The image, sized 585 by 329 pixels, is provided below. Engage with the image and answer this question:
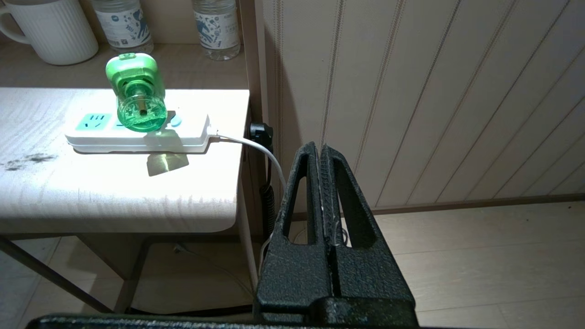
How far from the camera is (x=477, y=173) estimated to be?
1.002 metres

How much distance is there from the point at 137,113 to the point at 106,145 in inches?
3.30

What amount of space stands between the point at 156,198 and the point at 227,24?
0.315m

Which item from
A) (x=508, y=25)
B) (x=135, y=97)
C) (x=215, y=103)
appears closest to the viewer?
(x=135, y=97)

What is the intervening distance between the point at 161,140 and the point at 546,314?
1.226 metres

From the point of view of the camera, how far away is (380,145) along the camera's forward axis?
87.0 centimetres

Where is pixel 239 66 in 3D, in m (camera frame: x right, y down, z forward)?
(-0.096, -0.178, 0.523)

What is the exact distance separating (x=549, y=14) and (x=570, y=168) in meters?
0.673

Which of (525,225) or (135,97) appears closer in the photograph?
(135,97)

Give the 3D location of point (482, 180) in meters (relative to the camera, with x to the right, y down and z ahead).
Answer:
(0.664, 0.046, 1.029)

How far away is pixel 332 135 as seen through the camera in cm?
82.7

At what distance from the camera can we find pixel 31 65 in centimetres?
51.1

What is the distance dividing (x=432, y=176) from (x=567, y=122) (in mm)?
400

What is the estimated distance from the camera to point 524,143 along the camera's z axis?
91.0 centimetres

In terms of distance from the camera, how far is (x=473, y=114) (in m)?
0.812

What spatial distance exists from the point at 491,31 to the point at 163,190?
0.741 metres

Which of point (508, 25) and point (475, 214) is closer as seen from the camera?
point (508, 25)

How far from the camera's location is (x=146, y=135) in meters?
0.346

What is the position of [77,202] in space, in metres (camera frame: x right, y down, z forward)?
(-0.243, 0.040, 0.331)

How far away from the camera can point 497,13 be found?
61.9 cm

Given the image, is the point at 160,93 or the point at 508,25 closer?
the point at 160,93

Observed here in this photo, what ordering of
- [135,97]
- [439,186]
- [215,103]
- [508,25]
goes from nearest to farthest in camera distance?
1. [135,97]
2. [215,103]
3. [508,25]
4. [439,186]

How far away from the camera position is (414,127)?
0.832 metres
